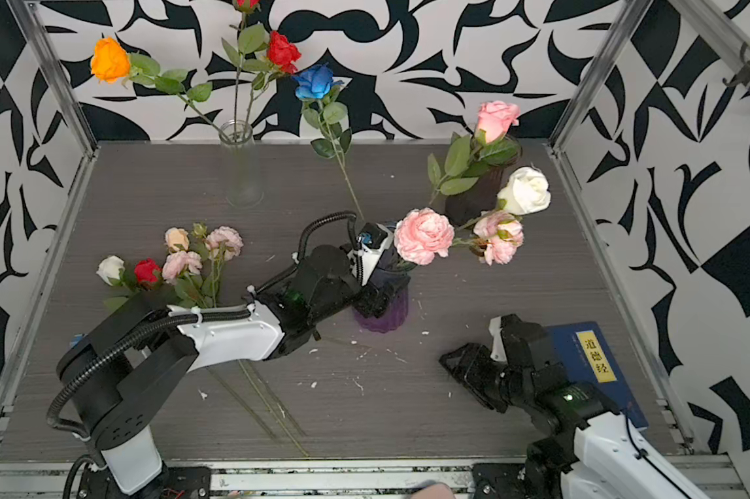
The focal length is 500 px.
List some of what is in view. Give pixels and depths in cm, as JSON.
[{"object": "large red artificial rose", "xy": [283, 55], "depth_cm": 93.8}, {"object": "small white artificial rose", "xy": [112, 269], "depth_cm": 96.7}, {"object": "clear glass vase", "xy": [244, 177], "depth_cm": 111.2}, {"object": "orange artificial rose", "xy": [113, 61], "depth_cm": 77.4}]
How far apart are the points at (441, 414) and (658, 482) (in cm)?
35.9
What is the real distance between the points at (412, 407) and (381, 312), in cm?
19.9
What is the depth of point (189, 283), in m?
0.958
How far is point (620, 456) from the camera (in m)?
0.543
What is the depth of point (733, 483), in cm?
77.2
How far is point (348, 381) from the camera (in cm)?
86.8
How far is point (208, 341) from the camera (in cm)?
52.9
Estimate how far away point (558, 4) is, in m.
1.007
